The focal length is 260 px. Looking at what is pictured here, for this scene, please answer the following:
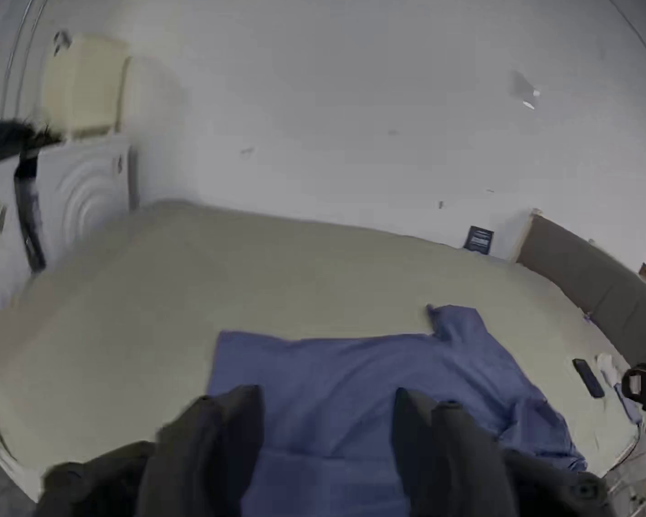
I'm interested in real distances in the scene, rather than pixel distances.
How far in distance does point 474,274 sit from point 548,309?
347 mm

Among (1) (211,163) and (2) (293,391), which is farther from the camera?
(1) (211,163)

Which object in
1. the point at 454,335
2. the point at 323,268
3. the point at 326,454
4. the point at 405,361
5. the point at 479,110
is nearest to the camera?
the point at 326,454

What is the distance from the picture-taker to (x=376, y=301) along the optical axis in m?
0.617

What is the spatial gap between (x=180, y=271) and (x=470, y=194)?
1.334 m

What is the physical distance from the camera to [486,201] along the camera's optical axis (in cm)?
120.2

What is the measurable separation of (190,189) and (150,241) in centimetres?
55.1

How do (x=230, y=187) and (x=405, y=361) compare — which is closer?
(x=405, y=361)

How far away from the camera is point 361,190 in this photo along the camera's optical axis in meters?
1.188

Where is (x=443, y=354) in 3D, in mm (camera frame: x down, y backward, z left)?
(185, -445, -236)

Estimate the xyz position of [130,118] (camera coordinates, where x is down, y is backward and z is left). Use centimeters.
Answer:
(-75.1, -97.9, 99.5)

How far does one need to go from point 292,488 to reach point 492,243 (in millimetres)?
1539

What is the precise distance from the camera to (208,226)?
888mm

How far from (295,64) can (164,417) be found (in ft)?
4.166

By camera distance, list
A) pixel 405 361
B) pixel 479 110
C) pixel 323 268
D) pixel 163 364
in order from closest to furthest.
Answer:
pixel 163 364, pixel 405 361, pixel 323 268, pixel 479 110

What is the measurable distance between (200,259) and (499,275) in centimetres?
114.3

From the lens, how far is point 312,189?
1184mm

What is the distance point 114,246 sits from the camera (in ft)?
2.100

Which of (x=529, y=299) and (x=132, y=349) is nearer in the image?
(x=132, y=349)

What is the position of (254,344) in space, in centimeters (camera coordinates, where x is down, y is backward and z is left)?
(14.7, -42.1, 12.0)

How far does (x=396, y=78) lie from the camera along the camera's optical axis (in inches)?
37.96

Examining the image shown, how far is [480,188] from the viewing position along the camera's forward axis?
46.34 inches

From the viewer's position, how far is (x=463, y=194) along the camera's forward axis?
1.195 m
